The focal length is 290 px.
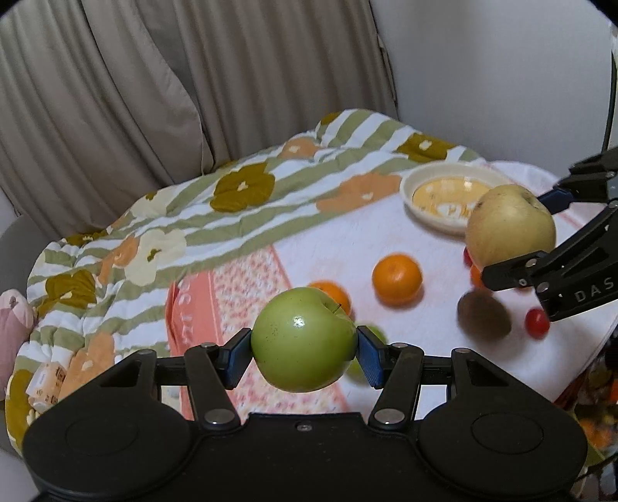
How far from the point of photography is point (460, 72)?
82.2cm

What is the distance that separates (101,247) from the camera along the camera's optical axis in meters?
1.028

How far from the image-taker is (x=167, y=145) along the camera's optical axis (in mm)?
1071

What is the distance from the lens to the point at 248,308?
0.370 m

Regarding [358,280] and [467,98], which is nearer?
[358,280]

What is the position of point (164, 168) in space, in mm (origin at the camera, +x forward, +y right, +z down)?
(1173, -647, -463)

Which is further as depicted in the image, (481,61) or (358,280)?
(481,61)

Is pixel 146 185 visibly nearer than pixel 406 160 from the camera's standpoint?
No

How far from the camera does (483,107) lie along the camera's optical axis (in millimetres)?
826

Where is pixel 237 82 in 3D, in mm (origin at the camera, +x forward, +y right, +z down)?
(1093, -303, -849)

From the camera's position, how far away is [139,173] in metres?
1.154

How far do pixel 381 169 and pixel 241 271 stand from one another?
63.8 centimetres

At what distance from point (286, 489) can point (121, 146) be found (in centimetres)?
143.4

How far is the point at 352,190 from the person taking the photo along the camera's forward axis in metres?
0.840

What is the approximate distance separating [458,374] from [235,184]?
3.458 ft

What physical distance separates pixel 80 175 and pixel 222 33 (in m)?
0.968

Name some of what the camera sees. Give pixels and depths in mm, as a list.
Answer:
- red cherry tomato (537, 323): 219 mm
- green apple (303, 340): 118 mm
- brown fruit (483, 315): 244 mm

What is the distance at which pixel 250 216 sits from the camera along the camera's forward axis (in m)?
0.884
